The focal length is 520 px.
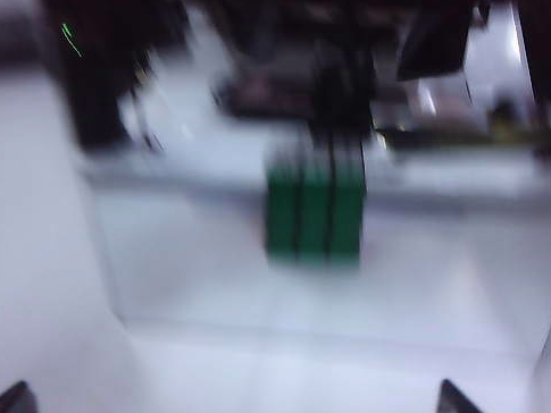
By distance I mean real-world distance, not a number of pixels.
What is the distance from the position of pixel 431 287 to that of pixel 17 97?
372 millimetres

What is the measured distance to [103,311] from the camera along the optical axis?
0.28m

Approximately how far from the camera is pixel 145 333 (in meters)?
0.26

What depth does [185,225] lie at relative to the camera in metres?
0.32

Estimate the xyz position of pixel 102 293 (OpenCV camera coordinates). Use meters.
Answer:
(-0.093, 0.047, 0.283)

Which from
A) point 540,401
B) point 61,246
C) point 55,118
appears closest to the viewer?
point 540,401

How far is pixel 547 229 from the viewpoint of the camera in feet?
0.99

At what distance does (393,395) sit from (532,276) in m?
0.11

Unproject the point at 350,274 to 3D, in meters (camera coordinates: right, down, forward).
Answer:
(0.041, 0.037, 0.284)

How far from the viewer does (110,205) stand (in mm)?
334

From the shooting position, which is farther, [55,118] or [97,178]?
[55,118]

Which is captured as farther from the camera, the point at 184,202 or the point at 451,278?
the point at 184,202

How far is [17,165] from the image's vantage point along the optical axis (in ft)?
1.22

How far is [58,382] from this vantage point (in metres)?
0.25

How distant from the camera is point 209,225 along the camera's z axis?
31.6cm

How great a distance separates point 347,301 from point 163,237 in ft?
0.38

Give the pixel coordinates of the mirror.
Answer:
[460,288]

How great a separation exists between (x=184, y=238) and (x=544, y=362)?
19.9 cm
